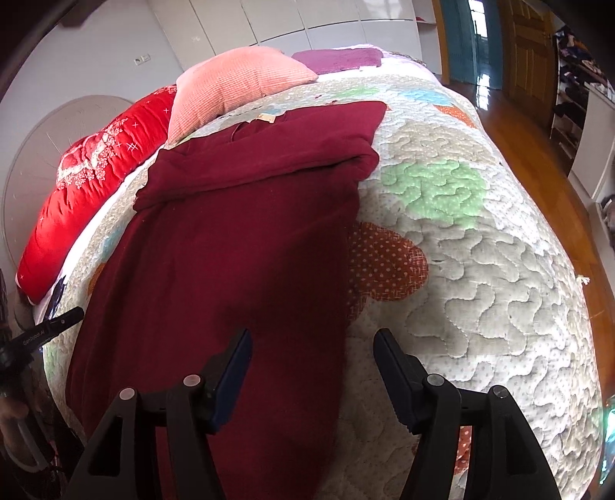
Input: distance camera pixel (197, 273)
Output: 179 millimetres
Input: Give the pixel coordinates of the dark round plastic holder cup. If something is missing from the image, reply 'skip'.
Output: skip
Input: Give a pixel on a salmon pink square pillow, and its distance along the optical axis in mm. If something is missing from the image, reply 'skip'.
Output: (238, 85), 430 millimetres
